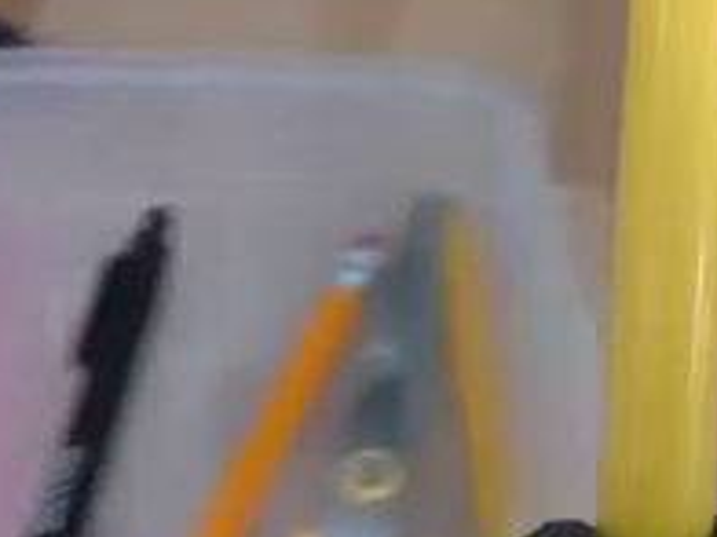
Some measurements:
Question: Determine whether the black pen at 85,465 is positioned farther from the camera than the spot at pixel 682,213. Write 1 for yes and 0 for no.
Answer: 1

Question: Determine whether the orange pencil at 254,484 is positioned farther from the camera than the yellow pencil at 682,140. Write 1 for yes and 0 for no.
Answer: 1

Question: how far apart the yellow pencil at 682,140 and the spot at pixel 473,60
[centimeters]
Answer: Around 25.1 cm.

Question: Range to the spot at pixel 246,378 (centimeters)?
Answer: Around 26.8 cm.

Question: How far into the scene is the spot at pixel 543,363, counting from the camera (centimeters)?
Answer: Around 25.2 cm.

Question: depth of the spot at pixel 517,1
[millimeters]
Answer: Around 356 mm.

